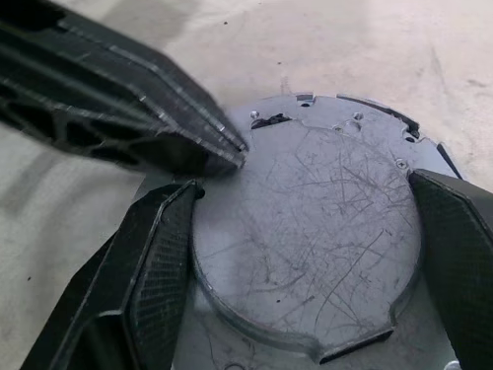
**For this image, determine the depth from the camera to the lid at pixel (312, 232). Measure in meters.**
The lid at pixel (312, 232) sits about 0.092 meters away.

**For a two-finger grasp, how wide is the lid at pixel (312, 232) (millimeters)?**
Close to 50 millimeters.

